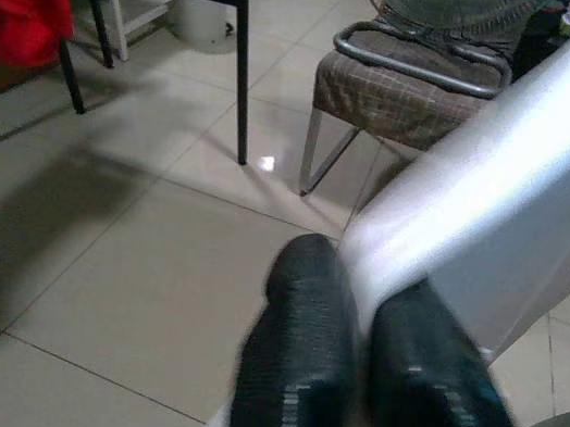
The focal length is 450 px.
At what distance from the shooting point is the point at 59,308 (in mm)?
988

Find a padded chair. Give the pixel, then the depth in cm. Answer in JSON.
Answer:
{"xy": [414, 83], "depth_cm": 99.0}

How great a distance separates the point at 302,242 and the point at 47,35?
1.762 feet

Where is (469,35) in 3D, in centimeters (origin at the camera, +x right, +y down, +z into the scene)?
(47.7, -46.1, 112.3)

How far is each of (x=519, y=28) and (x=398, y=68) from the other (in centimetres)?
39.2

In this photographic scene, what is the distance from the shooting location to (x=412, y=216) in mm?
77

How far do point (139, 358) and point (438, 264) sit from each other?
94.4 cm

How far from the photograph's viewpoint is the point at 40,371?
89.4cm

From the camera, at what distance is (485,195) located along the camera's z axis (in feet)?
0.249

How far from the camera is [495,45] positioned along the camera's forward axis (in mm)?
1154

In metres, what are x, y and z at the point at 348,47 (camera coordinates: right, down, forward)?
(0.151, -0.390, 1.036)

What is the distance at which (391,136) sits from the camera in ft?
3.438

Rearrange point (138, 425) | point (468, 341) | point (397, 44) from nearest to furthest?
point (468, 341), point (138, 425), point (397, 44)

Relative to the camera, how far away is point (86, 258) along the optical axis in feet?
3.564

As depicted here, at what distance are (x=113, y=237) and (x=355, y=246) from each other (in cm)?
114.9

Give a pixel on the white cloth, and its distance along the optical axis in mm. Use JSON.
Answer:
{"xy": [499, 213], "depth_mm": 78}

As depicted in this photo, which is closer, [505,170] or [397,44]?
[505,170]

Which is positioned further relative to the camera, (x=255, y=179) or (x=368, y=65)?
(x=255, y=179)

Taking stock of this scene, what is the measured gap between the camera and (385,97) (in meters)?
0.997
